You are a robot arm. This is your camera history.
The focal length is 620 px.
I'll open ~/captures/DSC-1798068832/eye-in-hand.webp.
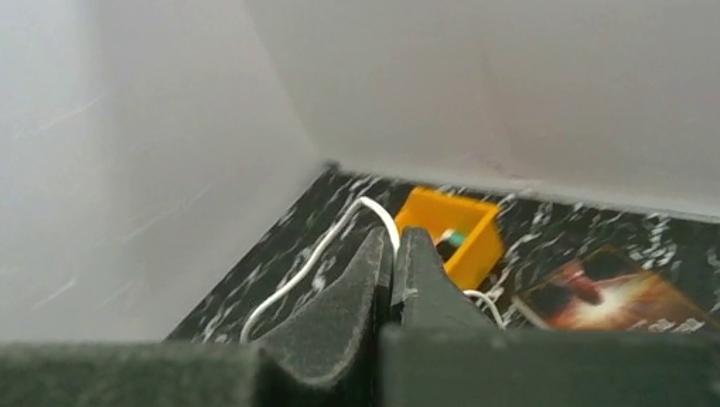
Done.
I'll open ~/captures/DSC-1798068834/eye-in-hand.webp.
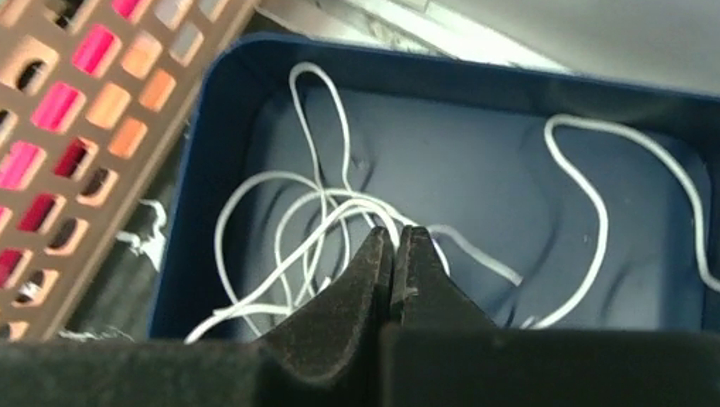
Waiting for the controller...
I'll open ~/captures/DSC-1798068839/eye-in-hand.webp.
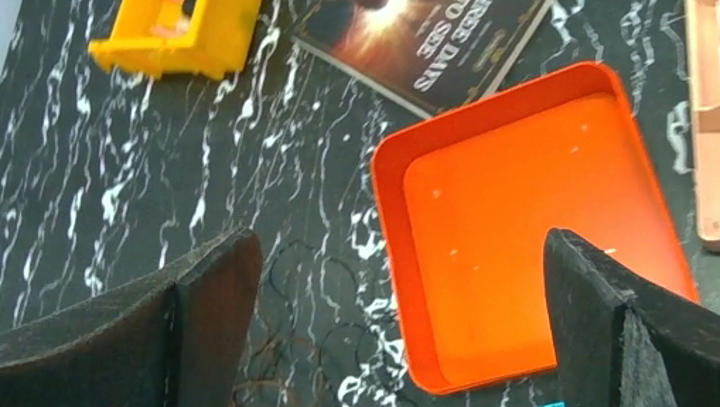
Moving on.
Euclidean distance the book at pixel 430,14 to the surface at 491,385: 30.2 cm.
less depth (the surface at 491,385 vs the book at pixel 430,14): The surface at 491,385.
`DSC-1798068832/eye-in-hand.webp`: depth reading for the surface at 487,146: 89.3 cm.
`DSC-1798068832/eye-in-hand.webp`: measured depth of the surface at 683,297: 63.7 cm.
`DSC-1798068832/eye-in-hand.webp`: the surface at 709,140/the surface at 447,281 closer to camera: The surface at 447,281.
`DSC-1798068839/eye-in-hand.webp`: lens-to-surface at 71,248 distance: 68.7 cm.
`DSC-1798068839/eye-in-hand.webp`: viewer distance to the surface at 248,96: 61.0 cm.
